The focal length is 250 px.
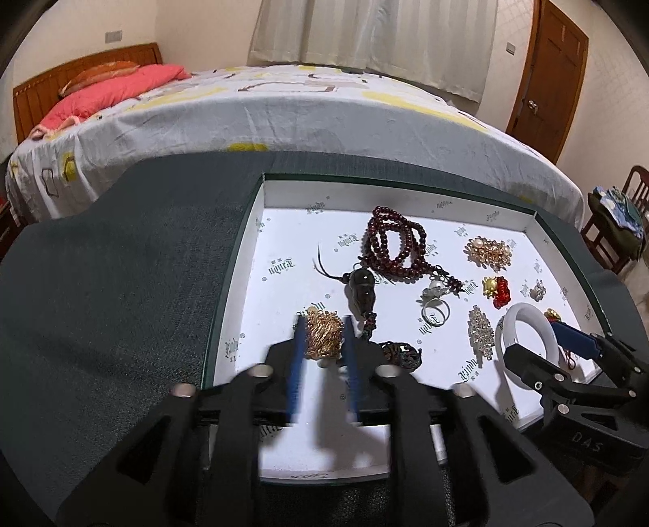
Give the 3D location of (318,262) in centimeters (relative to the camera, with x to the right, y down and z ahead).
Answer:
(-0.4, 0.0, 17.1)

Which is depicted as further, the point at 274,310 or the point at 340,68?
the point at 340,68

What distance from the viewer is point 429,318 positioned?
0.499 ft

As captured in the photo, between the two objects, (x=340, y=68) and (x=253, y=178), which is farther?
(x=340, y=68)

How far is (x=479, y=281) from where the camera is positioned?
18.0 cm

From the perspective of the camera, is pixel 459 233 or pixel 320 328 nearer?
pixel 320 328

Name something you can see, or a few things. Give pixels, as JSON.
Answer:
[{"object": "limp gold chain", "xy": [323, 335]}]

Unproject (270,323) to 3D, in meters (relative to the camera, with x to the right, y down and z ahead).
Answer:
(-0.032, 0.036, 0.141)

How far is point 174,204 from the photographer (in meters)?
0.22

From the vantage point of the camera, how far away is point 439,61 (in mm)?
1120

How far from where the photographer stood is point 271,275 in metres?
0.17

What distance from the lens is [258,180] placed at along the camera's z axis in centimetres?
19.0

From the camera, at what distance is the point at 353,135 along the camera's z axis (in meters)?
0.36

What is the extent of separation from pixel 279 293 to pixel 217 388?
8.8 centimetres

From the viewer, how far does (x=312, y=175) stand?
0.20 m

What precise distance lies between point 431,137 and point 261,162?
27.8cm

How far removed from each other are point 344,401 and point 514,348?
0.359ft

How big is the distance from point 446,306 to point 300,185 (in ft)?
0.49
